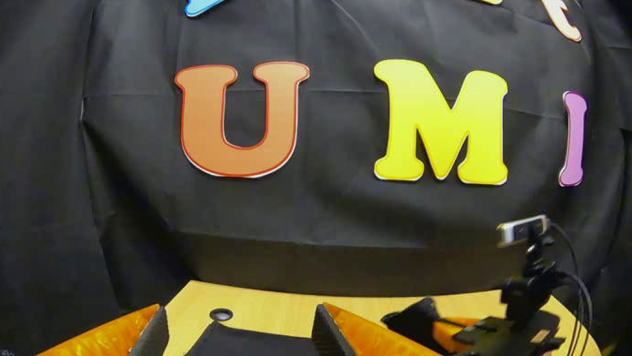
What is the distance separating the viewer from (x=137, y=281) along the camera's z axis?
0.66 metres

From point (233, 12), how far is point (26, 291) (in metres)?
0.92

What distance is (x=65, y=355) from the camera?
54 mm

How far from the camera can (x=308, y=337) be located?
1.664ft

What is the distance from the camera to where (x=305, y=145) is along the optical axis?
0.59 metres

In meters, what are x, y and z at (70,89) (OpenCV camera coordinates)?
(-0.573, -0.267, 0.489)

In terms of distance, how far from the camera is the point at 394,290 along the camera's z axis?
2.284ft

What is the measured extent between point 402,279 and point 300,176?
1.308 feet

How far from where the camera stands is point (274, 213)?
2.014ft

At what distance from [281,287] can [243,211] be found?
0.842ft

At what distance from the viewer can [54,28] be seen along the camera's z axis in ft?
1.32

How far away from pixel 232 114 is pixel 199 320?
509 mm

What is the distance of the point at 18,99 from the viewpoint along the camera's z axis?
14.29 inches

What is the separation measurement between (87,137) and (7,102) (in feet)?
0.80

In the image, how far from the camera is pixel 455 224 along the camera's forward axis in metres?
0.63

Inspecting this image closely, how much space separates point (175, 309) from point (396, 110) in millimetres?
692

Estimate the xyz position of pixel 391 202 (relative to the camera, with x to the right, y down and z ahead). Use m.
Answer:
(0.165, 0.057, 0.613)

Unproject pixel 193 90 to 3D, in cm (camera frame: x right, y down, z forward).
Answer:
(-25.7, -22.3, 56.8)
